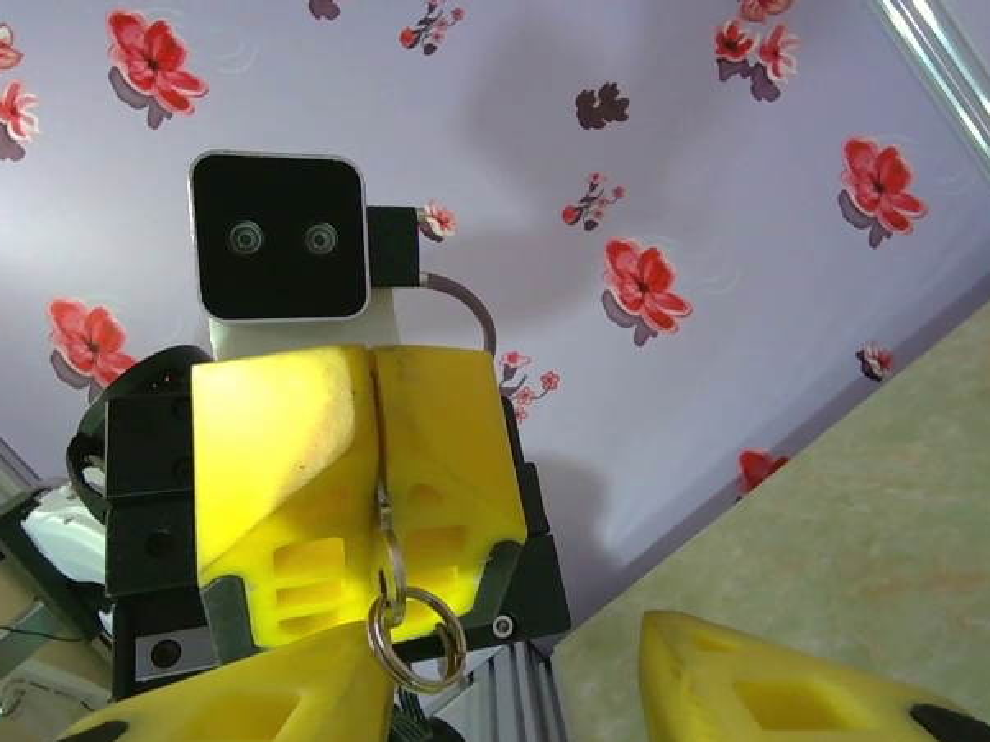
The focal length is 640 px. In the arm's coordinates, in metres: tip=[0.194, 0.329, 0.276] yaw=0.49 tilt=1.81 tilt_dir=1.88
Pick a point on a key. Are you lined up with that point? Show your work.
Key: pixel (386, 550)
Where the gripper would land if it went straight down: (515, 645)
Offset right in the image ≈ -0.005 m
Offset up in the image ≈ -0.001 m
Image right, in the arm's axes = (cos(yaw), sin(yaw)) = (cos(0.49), sin(0.49)) = (0.882, 0.471)
Image up, in the arm's axes = (-sin(yaw), cos(yaw)) = (-0.471, 0.882)
Move = offset right * image right + offset up * image up = -0.005 * (0.882, 0.471) + (-0.001) * (-0.471, 0.882) = (-0.004, -0.003) m
Goal = tip + move = (0.194, 0.329) + (-0.004, -0.003) = (0.190, 0.326) m
Length of the move = sqrt((-0.004)^2 + (-0.003)^2) = 0.005 m
Lined up (within 0.02 m)? 0.005 < 0.02, so yes
